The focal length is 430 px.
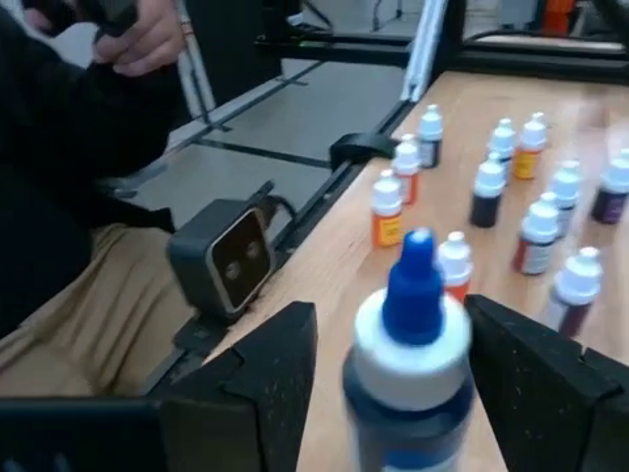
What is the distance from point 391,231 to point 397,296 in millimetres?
175

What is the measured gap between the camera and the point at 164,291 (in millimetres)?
587

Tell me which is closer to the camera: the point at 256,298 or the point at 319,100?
the point at 256,298

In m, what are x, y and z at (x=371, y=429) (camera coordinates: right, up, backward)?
(0.013, -0.045, -0.098)

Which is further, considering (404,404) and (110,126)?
(110,126)

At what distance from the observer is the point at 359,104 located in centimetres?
267.3

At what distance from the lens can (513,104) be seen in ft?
1.394

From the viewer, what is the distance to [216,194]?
1.970 m

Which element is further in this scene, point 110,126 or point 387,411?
point 110,126

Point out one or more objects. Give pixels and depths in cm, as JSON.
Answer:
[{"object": "blue food coloring bottle", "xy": [413, 348], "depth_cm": 9.0}]

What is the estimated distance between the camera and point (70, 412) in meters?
0.037

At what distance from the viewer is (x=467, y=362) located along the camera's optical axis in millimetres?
94

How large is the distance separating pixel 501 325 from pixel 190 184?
210.4 centimetres

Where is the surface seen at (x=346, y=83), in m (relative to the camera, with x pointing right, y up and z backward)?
(0.235, 1.087, -3.011)

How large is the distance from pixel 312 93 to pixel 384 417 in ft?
9.818

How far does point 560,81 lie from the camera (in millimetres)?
462

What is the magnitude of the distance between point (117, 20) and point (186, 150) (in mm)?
2074

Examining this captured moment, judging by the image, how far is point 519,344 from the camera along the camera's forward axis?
75 millimetres
